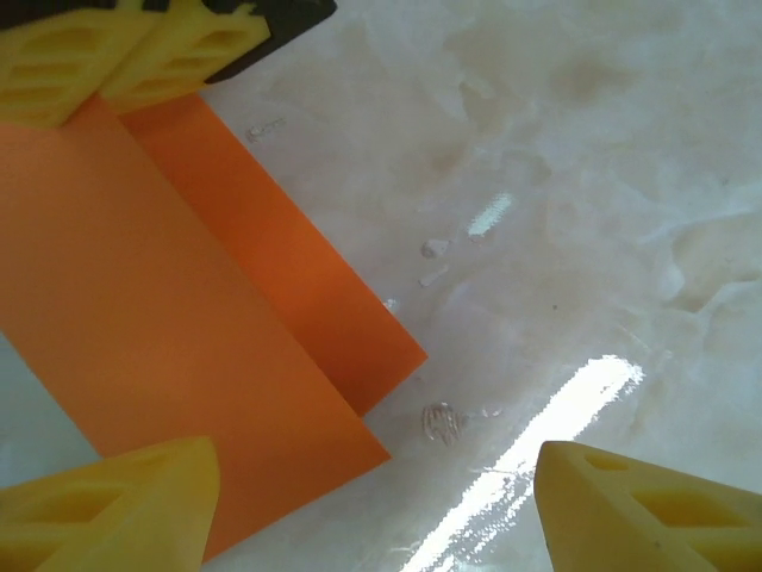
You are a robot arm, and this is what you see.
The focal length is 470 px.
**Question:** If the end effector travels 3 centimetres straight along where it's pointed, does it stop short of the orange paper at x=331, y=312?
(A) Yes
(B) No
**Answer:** A

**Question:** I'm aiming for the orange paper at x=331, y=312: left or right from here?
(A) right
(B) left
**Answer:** B

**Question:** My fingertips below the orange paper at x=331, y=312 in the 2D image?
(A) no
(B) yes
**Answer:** B

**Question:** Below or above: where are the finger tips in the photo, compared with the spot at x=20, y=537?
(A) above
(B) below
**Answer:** A

